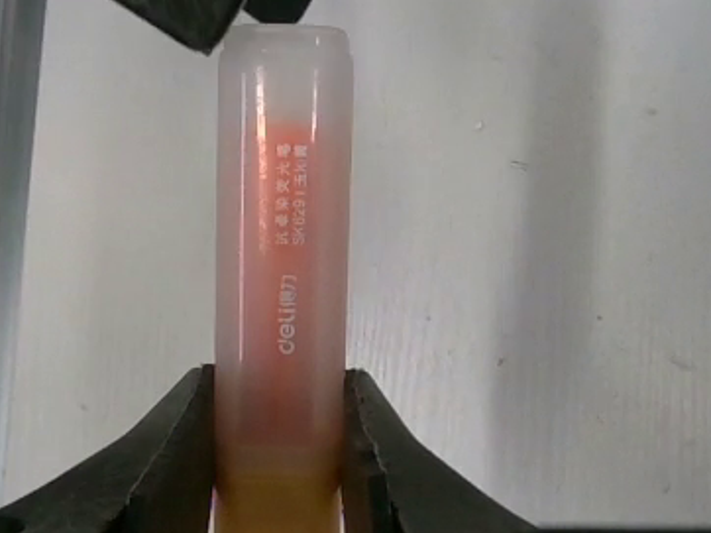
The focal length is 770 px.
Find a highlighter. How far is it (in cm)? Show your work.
Location: (285, 77)
Edge pixels: (216, 348), (344, 350)
Span in pixels = sqrt((344 - 216)^2 + (350 - 348)^2) = 128 px
Physical span: about 2.2 cm
Depth = focal length * physical span / span in pixels = 770 * 2.2 / 128 = 13.2 cm
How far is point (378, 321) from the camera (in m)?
0.274
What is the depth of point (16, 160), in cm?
34.4
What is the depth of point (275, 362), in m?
0.130
